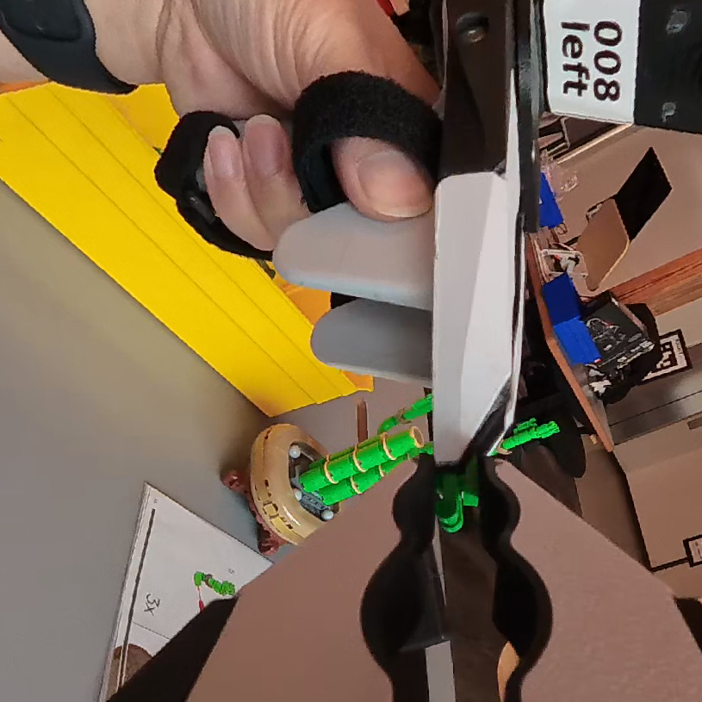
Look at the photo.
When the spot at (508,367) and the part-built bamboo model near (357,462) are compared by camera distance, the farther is the part-built bamboo model near (357,462).
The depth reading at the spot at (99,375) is 496mm.
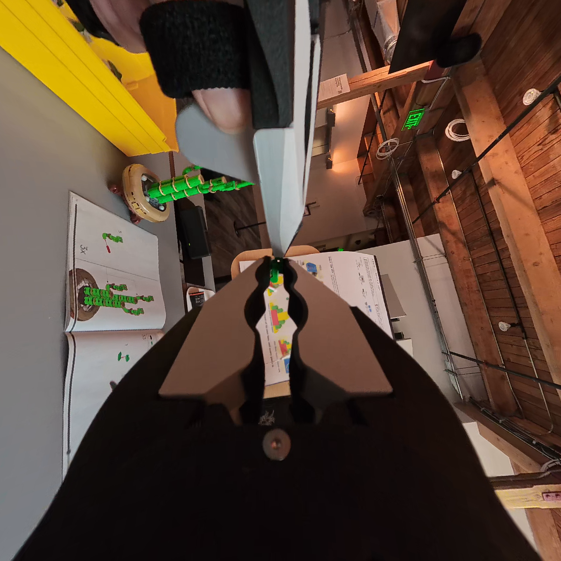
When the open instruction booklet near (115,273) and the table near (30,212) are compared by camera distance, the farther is the open instruction booklet.
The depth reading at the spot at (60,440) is 264mm.
